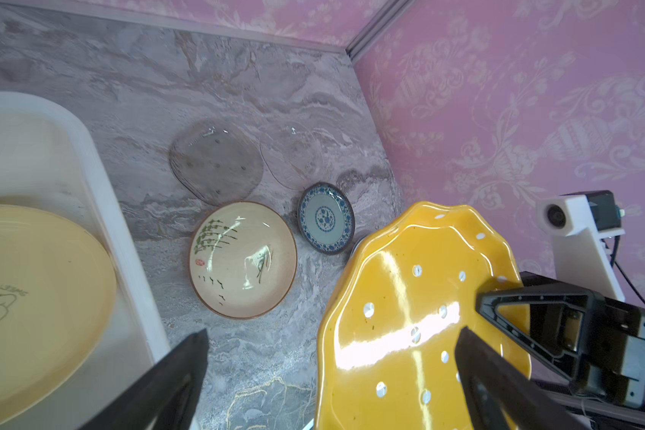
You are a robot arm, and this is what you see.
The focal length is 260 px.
Dragging the plastic bin @ 87,159 to the left in the image: away from the centre or toward the centre?
away from the centre
Once the photo is flipped top to bottom, which side of the frame holds the pale yellow plate @ 29,297, right or left?
left
